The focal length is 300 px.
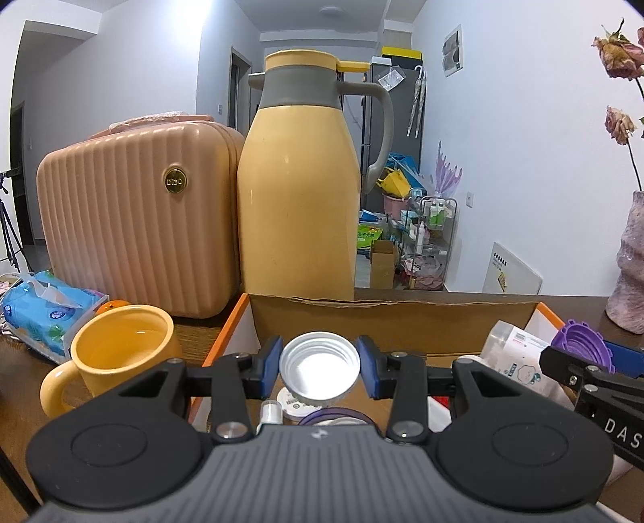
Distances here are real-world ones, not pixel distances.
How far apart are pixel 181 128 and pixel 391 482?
0.315m

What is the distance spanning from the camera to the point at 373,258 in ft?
6.579

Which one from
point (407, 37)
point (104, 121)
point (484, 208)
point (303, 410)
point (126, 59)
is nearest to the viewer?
point (303, 410)

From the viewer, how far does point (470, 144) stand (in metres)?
1.526

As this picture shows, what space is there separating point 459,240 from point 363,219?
1.144 metres

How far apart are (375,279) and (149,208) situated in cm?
184.7

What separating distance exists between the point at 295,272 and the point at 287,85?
7.65 inches

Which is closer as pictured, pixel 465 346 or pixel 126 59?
pixel 465 346

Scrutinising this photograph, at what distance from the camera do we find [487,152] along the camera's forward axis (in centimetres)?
132.9

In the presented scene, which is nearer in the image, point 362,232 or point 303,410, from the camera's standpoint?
point 303,410

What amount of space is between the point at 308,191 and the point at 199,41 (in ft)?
8.647

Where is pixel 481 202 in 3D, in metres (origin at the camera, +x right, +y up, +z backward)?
(0.867, 0.358, -1.429)

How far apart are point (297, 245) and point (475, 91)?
174.3 centimetres

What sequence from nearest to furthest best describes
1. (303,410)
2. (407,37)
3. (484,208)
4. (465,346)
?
(303,410) → (465,346) → (484,208) → (407,37)

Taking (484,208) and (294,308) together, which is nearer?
(294,308)

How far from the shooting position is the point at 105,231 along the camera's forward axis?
0.291 metres

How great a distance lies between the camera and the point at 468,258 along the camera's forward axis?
62.84 inches

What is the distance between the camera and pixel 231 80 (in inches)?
114.41

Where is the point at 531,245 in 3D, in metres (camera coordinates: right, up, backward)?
(0.838, 0.093, -0.981)

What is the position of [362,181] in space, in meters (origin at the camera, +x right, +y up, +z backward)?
(0.046, 0.098, -0.325)

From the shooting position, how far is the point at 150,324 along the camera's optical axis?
9.34 inches

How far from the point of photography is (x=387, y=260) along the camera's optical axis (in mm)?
2000

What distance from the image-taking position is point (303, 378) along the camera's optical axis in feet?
0.444
